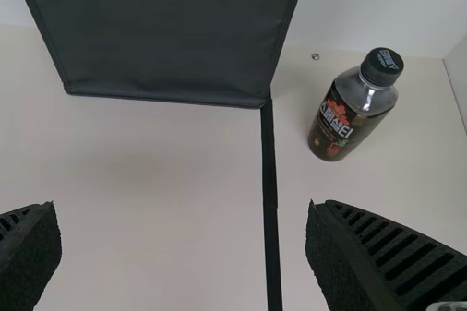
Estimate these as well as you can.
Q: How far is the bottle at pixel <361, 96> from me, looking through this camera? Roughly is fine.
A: Approximately 395 mm
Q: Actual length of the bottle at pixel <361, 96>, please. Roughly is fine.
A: Approximately 163 mm
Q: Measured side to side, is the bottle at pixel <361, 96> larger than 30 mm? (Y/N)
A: Y
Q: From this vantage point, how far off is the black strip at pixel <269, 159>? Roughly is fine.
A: Approximately 502 mm
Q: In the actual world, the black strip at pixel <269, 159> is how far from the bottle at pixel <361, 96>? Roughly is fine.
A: Approximately 149 mm
